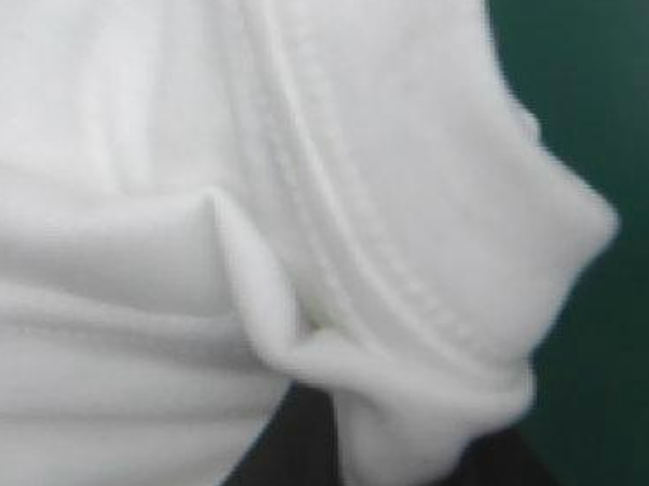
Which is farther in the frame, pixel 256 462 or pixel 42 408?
pixel 42 408

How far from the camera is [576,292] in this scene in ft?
0.53

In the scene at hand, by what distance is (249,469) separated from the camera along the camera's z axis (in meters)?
0.09

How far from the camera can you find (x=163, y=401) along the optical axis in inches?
4.79

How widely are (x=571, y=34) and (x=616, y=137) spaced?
20 millimetres

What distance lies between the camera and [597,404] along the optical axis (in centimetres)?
16.5

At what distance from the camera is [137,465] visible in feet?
0.41

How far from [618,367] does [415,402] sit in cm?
8.1

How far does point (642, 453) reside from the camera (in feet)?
0.54

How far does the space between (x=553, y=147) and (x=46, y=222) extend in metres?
0.09

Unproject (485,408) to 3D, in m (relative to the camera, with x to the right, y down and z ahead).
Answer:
(0.018, 0.019, 0.098)

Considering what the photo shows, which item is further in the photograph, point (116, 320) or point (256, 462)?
point (116, 320)

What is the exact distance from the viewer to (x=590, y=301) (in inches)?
6.30

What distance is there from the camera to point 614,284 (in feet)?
0.52

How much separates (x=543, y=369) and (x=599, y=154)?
0.04 m

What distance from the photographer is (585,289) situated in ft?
0.52

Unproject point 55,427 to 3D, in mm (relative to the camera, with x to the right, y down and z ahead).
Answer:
(-37, 26, 126)

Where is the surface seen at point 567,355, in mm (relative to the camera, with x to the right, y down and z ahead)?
(46, 22, 164)

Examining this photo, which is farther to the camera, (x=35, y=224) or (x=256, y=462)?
(x=35, y=224)

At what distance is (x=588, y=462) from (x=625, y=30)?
0.08 meters
